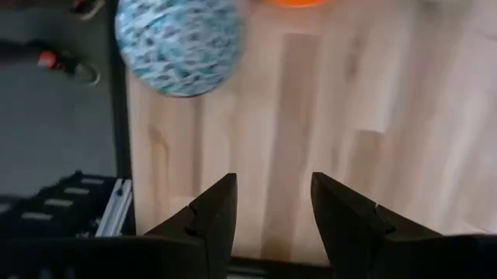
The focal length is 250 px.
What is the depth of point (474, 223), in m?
0.324
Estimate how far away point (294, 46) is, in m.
0.285
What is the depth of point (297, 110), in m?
0.304
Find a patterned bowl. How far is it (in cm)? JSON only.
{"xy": [180, 35], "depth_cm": 23.5}
